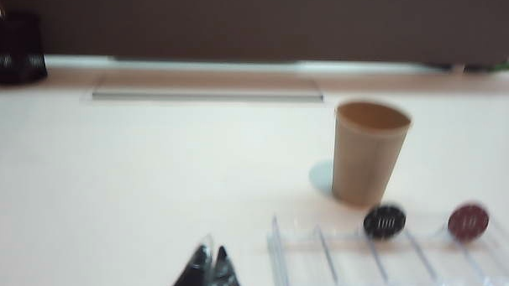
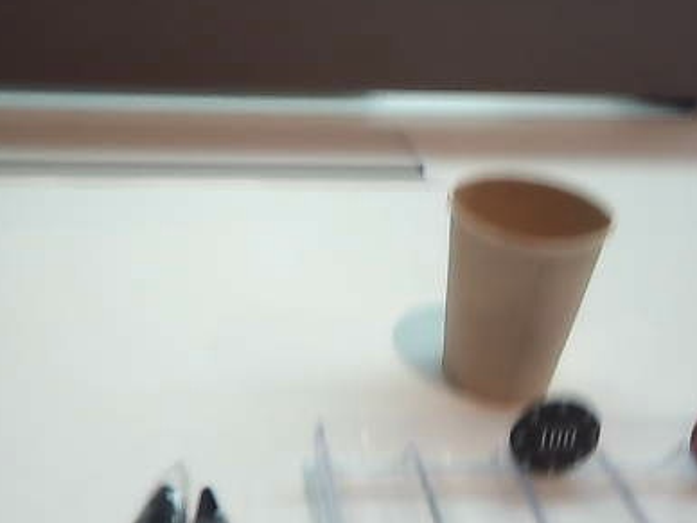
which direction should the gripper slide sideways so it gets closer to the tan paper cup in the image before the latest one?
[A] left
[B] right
[B]

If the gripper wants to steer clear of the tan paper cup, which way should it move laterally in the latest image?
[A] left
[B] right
[A]

